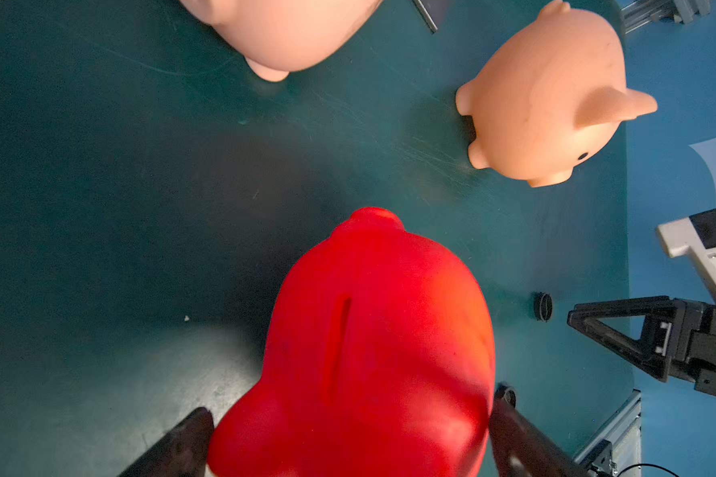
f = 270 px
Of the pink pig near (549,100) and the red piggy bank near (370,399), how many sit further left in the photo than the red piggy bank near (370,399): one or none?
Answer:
none
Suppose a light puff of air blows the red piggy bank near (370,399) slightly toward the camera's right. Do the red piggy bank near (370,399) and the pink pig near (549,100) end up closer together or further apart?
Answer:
closer together
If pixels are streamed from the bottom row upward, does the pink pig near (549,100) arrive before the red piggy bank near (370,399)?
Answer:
no
